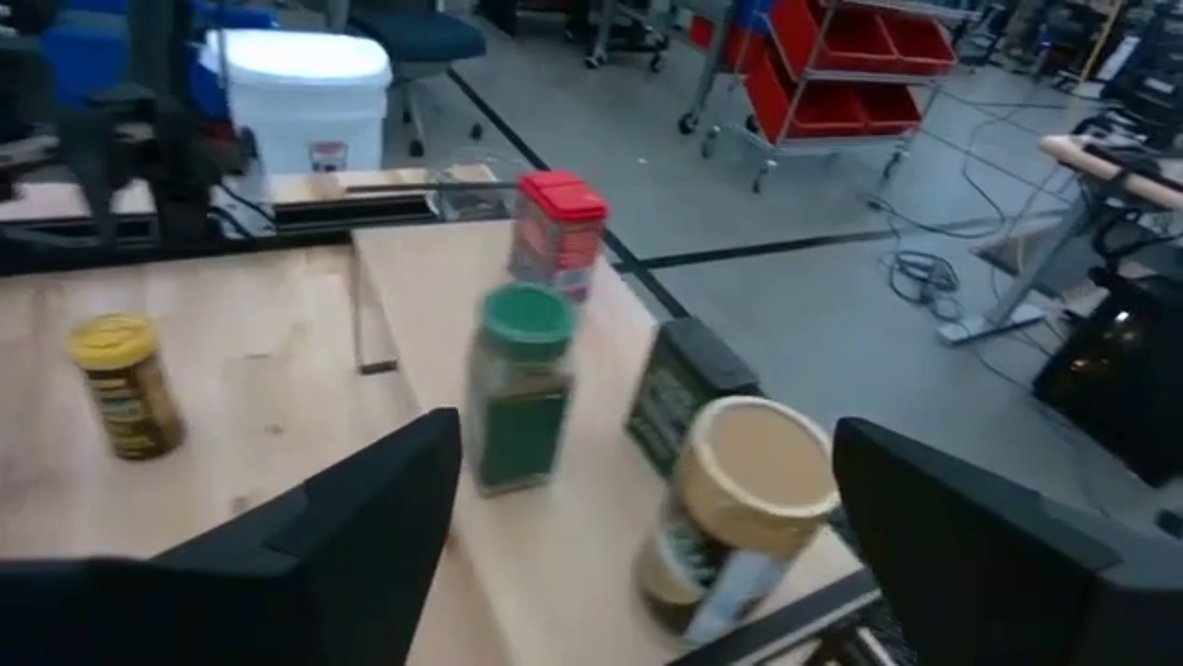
Camera-to-lid located at (113,339) range? Measure in centimetres. 39.3 cm.
Between the green-lidded jar located at (520,369) and the tall tan cylindrical jar located at (749,502), which is at greater depth? The green-lidded jar.
Am I right that the tall tan cylindrical jar located at (749,502) is wider than 11 cm? (yes/no) No.
how far apart the tall tan cylindrical jar located at (749,502) and the green-lidded jar located at (520,369)
Measure in centimetres. 11.1 cm.
